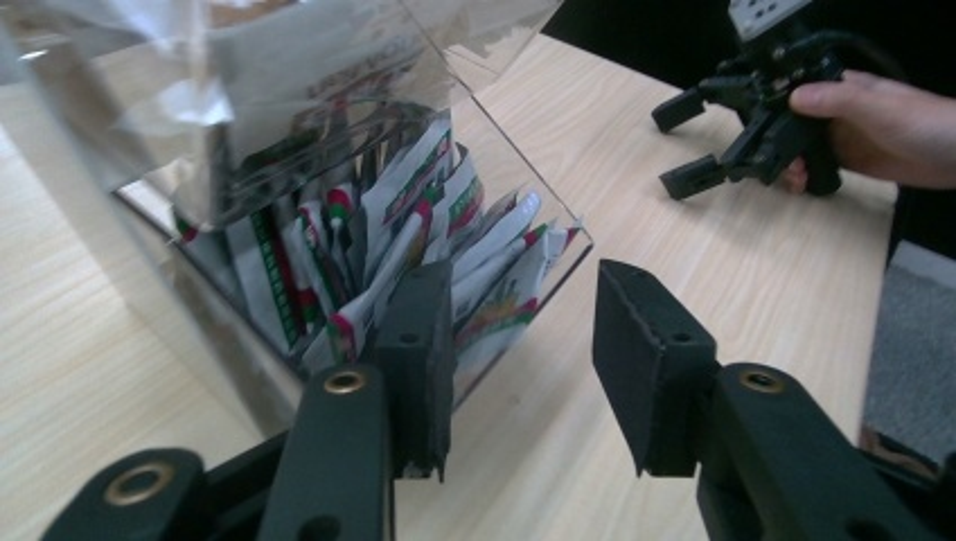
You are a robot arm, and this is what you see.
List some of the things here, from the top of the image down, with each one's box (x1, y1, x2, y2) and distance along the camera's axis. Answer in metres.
1. white paper packet: [424, 144, 485, 264]; 0.186 m
2. white paper packet: [327, 198, 433, 363]; 0.134 m
3. white paper packet: [225, 207, 302, 354]; 0.161 m
4. white paper packet: [455, 228, 577, 390]; 0.161 m

